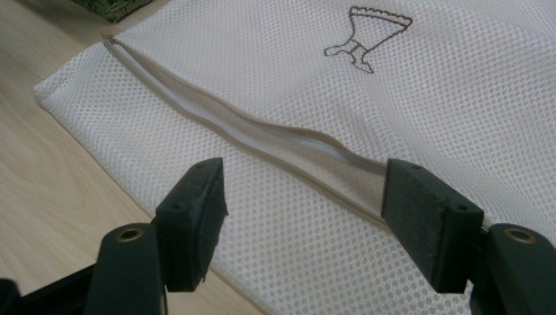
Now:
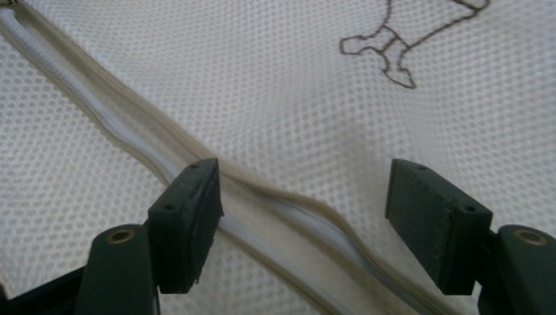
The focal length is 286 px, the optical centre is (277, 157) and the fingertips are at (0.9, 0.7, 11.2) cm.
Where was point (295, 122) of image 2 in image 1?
[302, 97]
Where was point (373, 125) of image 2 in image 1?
[348, 95]
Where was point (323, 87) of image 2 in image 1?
[316, 75]
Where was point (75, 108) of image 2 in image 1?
[158, 99]
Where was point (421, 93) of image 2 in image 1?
[378, 76]
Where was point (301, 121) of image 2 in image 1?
[305, 96]
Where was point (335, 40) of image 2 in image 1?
[320, 48]
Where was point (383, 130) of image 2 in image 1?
[355, 97]
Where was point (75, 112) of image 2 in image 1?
[158, 102]
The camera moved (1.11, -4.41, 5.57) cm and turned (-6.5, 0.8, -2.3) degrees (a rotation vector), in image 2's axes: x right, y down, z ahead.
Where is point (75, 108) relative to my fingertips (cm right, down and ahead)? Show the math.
In image 1: (158, 99)
Lens distortion: small
With the camera's turn undone = (158, 99) rotated by (6.5, -0.8, 2.3) degrees = (153, 59)
Disparity in x = 153 - 75 = 78 px
Pixels from centre = 153 - 277 = -124 px
Depth = (focal length * move right - pixels from centre * move ahead) / disparity = (286 * 1.11 - (-124) * 5.57) / 78 = (317.46 - (-690.68)) / 78 = 1008.14 / 78 = 12.9 cm
Right of the camera = (x - centre x) * depth / focal length = (75 - 277) * 12.9 / 286 = -9.1 cm
Down from the camera = (y - centre y) * depth / focal length = (108 - 157) * 12.9 / 286 = -2.2 cm
Offset = (right, down, depth) - fingertips = (-9.1, -2.2, 12.9) - (0.9, 0.7, 11.2) = (-10.0, -2.9, 1.7) cm
Between the fingers? no
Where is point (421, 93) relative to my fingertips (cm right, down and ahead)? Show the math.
In image 1: (378, 76)
Lens distortion: small
With the camera's turn undone = (378, 76) rotated by (6.5, -0.8, 2.3) degrees = (381, 44)
Disparity in y = 44 - 93 = -49 px
Pixels from centre = 44 - 157 = -113 px
Depth = (focal length * move down - pixels from centre * move ahead) / disparity = (286 * (-4.41) - (-113) * 5.57) / (-49) = (-1261.26 - (-629.41)) / (-49) = -631.85 / (-49) = 12.9 cm
Right of the camera = (x - centre x) * depth / focal length = (421 - 277) * 12.9 / 286 = 6.5 cm
Down from the camera = (y - centre y) * depth / focal length = (93 - 157) * 12.9 / 286 = -2.9 cm
Offset = (right, down, depth) - fingertips = (6.5, -2.9, 12.9) - (0.9, 0.7, 11.2) = (5.6, -3.6, 1.7) cm
Between the fingers? no
